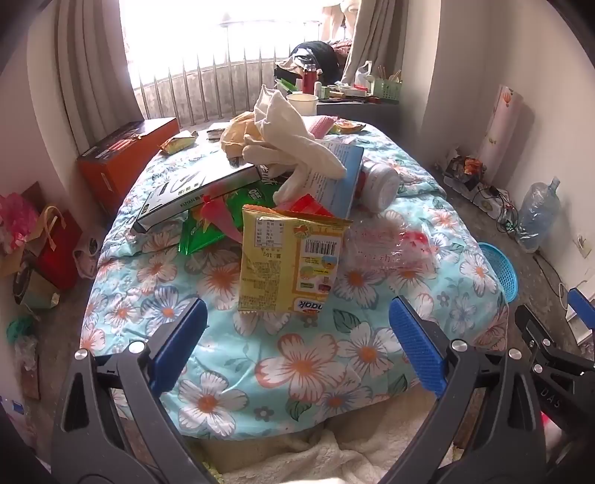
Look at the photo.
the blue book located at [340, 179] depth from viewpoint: 9.7 inches
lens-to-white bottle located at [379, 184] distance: 10.5 inches
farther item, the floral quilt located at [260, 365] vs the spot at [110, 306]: The spot at [110, 306]
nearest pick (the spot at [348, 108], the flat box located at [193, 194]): The flat box located at [193, 194]
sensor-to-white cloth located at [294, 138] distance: 9.3 inches
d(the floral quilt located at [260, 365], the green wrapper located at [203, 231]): 6.4 inches
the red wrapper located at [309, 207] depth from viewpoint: 8.8 inches
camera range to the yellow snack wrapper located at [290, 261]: 8.0 inches
